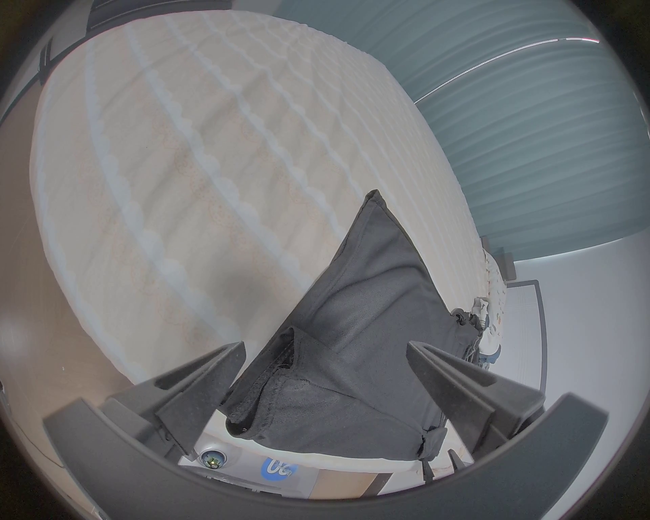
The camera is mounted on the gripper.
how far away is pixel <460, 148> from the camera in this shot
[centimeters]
~100.3 centimeters
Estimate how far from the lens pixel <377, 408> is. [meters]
~0.194 meters
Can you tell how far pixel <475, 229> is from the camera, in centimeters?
~102.3 centimeters
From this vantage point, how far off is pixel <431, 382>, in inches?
~2.6 inches
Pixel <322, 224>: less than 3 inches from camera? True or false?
false
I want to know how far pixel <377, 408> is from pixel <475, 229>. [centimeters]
~139.0 centimeters
